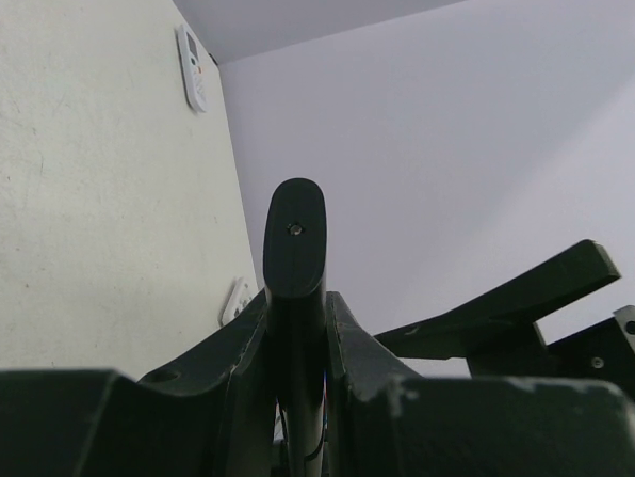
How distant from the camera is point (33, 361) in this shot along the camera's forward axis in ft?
0.874

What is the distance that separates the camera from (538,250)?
818mm

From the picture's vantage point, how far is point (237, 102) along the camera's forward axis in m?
0.950

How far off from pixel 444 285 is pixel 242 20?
0.663 meters

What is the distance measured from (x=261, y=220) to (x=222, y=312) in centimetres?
31.9

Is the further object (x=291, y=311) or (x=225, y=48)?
(x=225, y=48)

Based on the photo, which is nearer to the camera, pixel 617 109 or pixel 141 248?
pixel 141 248

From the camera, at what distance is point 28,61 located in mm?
326

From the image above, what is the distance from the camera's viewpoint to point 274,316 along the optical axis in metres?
0.093

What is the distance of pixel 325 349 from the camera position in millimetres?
97

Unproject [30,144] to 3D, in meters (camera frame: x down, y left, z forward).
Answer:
(-0.070, 0.213, 0.309)

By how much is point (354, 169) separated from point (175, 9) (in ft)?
1.438

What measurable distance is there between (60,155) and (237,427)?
13.86 inches

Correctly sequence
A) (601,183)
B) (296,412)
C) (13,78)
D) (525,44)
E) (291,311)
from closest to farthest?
(291,311)
(296,412)
(13,78)
(601,183)
(525,44)

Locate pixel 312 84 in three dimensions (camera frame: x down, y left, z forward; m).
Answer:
(-0.338, 0.010, 0.932)

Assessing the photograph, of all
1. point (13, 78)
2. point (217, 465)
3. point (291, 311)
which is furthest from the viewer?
point (13, 78)

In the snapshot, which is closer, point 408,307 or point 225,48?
point 408,307

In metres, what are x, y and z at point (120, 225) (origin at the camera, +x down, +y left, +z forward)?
(-0.012, 0.191, 0.405)

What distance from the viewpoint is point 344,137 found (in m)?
0.905

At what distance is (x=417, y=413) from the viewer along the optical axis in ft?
0.105

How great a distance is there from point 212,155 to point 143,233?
338 mm

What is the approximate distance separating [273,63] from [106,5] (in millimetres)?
516

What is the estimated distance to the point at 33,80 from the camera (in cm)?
32.7
